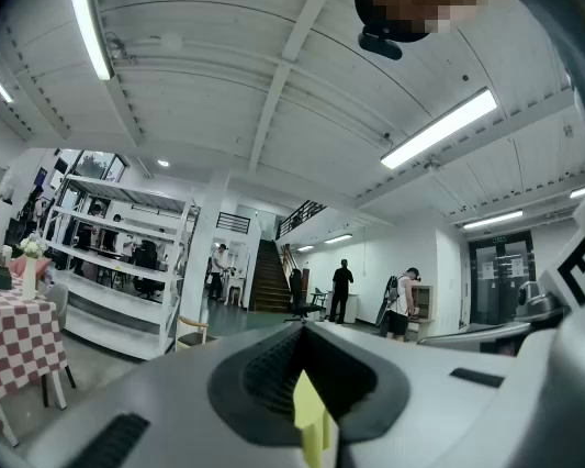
Is the spot at column 159, row 235 in excess of 3.3 meters from the lens? Yes or no?

No.

Farther one, the spot at column 415, row 199 or the spot at column 240, row 311? Tell me briefly.

The spot at column 240, row 311 sits farther back.

What distance is the spot at column 372, row 113 from the camera at? Tell me briefly.

Close to 1.30 meters.

Depth check: is the spot at column 335, row 141 in front of the spot at column 427, row 224 from the camera's point of view? Yes or no?

Yes.

Calculate the distance from the spot at column 415, row 199 to the spot at column 372, row 113. Tell me briefly.

Roughly 1.91 meters.

Range to the spot at column 435, row 131? Tell me briefly.

The spot at column 435, row 131 sits about 0.95 meters away.

How far would I have to move to get from the spot at column 427, row 224 to the spot at column 240, row 311 in a straight line? Tell me briefly.

Roughly 4.12 meters.

Estimate how far the spot at column 435, row 131 lies from the spot at column 335, row 141 in the physical scene. Tell me briefly.

1.06 meters or so.

